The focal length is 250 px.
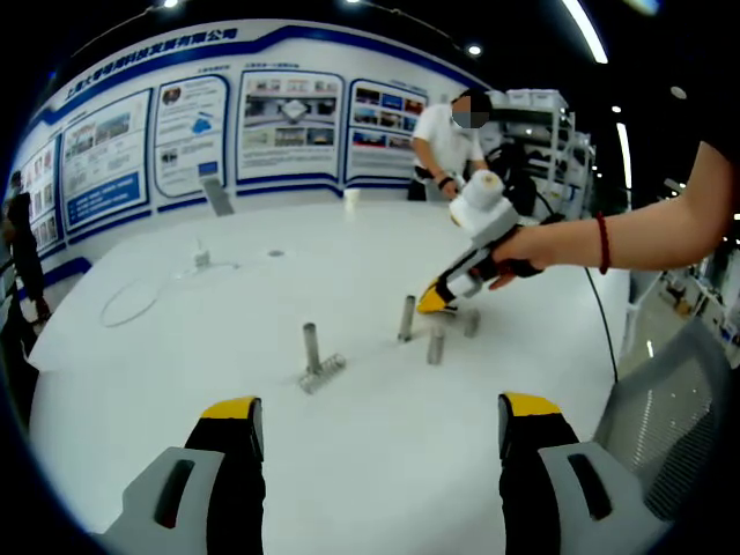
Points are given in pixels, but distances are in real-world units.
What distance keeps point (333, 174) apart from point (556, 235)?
2.27 meters

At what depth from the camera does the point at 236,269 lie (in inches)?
16.90

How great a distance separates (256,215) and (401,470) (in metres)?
0.97

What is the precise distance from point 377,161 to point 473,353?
2461mm

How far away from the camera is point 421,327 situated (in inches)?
12.32

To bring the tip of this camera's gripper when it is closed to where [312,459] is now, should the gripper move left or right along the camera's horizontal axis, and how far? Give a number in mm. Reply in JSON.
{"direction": "left", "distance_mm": 52}

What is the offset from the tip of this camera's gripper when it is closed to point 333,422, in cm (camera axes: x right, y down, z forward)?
(-4.0, 6.0, 6.8)

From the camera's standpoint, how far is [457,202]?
0.26 metres

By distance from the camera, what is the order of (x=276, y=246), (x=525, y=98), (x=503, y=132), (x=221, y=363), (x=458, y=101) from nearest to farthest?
(x=221, y=363), (x=276, y=246), (x=458, y=101), (x=525, y=98), (x=503, y=132)

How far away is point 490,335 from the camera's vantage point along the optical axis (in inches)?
11.83

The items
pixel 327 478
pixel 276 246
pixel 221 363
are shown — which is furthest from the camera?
pixel 276 246

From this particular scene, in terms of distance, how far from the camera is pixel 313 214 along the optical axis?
89.3 cm

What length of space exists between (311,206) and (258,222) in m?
0.33

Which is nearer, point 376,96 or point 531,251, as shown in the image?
point 531,251

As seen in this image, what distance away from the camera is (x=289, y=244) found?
57.2cm

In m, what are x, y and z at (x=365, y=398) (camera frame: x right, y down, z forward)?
(-0.010, 0.107, 0.211)

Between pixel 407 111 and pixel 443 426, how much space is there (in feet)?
9.35

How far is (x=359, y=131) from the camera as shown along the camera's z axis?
2064mm

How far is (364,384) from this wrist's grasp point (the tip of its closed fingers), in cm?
11.8

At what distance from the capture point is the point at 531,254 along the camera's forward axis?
0.783ft

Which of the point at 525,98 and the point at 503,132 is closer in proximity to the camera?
the point at 525,98

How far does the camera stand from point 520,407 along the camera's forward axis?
8.3cm

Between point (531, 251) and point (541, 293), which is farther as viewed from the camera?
point (541, 293)

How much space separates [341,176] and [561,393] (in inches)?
94.43

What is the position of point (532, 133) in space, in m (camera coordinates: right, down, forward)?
(2.397, -2.305, 2.671)

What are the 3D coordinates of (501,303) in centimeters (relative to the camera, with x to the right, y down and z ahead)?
(21.4, 3.4, 38.2)

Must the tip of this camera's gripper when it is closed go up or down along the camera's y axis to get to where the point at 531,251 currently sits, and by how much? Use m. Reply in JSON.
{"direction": "up", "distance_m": 0.095}
